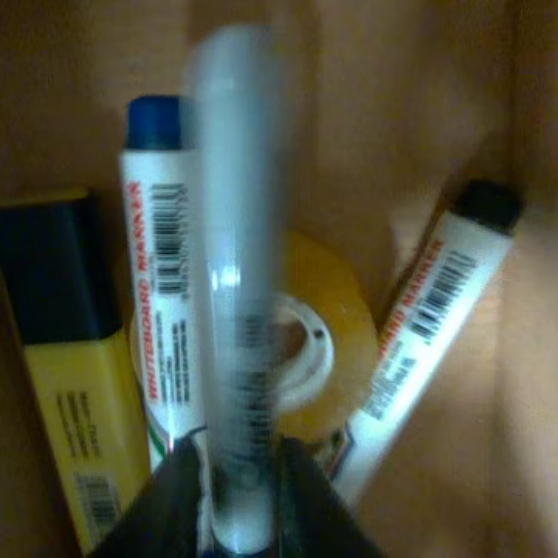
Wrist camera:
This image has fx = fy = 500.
Question: Across and up/down, how far is the tape roll at (324, 371) from where the TCP is pointing?
Answer: Correction is 19mm to the right and 2mm up.

Question: what's the forward distance to the tape roll at (324, 371) from the fingertips along the approach axis
Answer: Roughly 26mm ahead of the tips.

